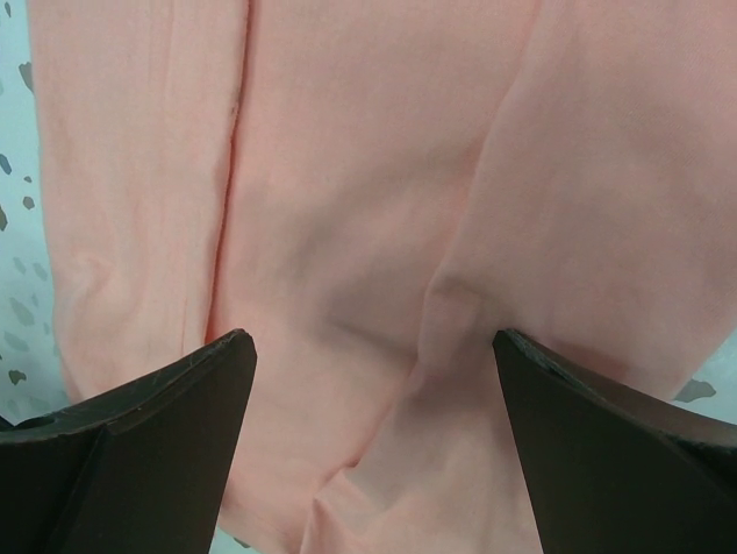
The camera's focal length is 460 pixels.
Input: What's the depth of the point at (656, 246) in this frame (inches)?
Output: 4.9
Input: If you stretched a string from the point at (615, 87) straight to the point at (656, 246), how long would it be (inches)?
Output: 1.7
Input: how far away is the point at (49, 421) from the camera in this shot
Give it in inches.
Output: 3.0
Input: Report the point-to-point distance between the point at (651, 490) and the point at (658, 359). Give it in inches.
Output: 3.2
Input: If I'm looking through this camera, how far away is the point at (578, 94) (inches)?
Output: 4.7
